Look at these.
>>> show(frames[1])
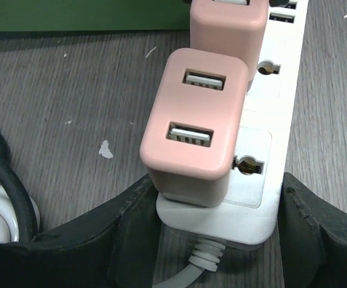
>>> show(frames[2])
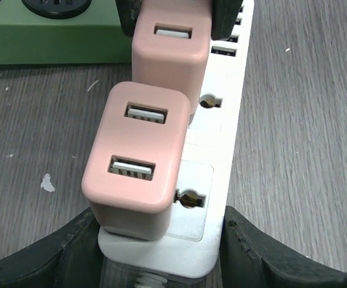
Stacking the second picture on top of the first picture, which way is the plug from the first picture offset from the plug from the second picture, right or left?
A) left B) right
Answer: B
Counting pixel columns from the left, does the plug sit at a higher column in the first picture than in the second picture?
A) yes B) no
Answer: A
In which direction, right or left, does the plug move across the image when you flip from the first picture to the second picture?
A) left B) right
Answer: A
